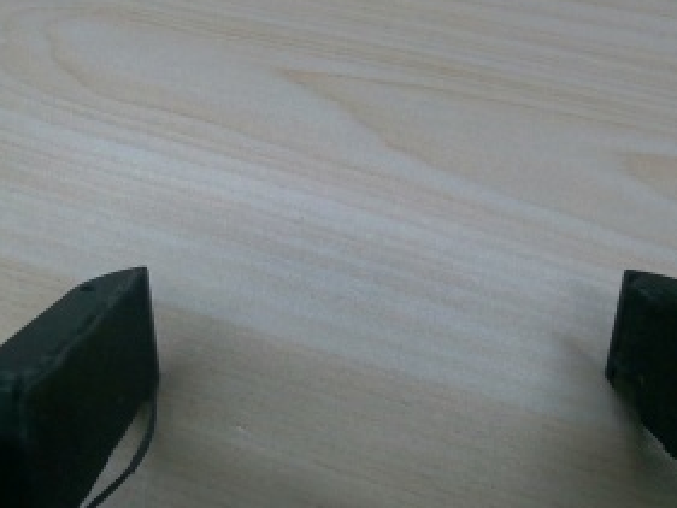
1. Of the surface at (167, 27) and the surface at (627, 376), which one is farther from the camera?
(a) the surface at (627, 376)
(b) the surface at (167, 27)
(b)
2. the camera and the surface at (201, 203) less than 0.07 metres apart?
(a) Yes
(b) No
(b)
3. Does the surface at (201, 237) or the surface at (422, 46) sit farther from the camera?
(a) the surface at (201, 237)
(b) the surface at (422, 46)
(b)
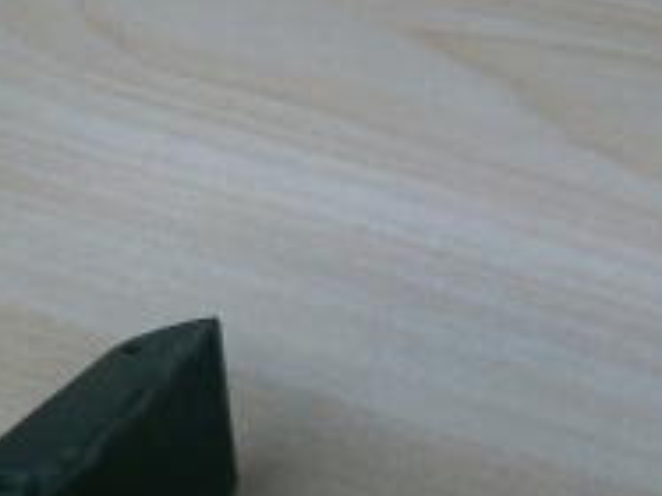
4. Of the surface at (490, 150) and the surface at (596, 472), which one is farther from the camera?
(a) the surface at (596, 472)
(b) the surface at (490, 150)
(b)
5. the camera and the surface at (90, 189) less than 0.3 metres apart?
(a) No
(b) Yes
(b)
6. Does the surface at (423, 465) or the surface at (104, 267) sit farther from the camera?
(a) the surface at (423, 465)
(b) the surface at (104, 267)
(b)
